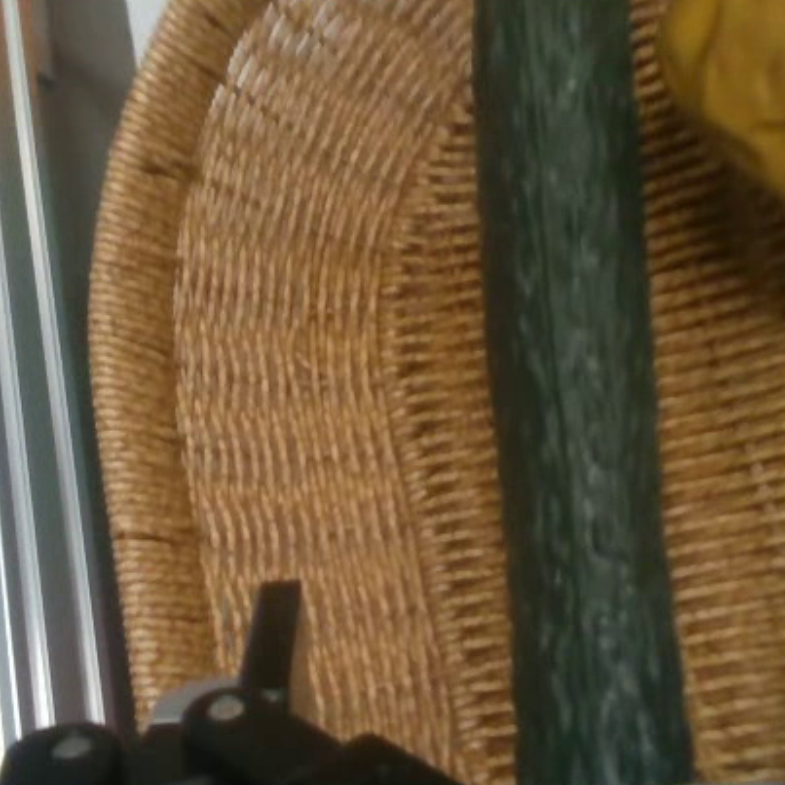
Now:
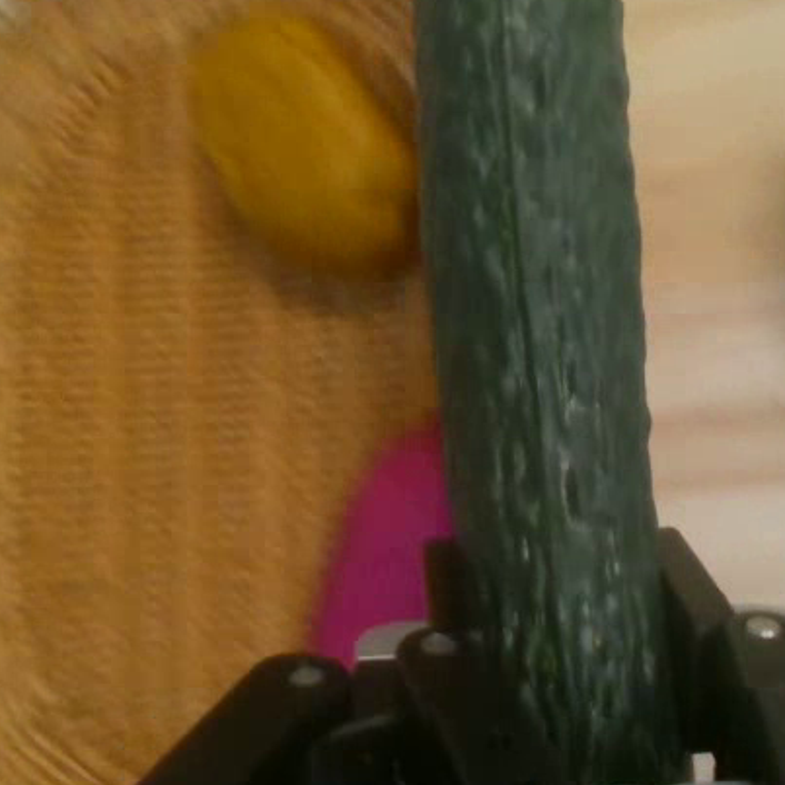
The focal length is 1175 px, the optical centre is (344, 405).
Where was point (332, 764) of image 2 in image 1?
moved
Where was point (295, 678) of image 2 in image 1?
on the gripper
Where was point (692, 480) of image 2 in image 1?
out of view
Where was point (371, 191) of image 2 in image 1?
out of view
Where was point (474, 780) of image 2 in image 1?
on the gripper
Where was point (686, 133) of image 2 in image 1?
out of view
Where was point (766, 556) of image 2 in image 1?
out of view
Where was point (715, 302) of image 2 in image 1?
out of view
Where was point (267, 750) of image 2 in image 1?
on the gripper
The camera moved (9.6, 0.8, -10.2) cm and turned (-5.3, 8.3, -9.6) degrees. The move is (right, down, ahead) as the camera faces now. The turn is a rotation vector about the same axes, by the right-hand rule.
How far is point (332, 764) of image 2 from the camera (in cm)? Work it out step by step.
Match in image 1: it moved, so can't triangulate
Depth by eye ≈ 13.1 cm
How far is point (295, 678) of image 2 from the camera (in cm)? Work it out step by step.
Match in image 1: it moves with the camera, so can't triangulate
Depth by eye ≈ 13.7 cm
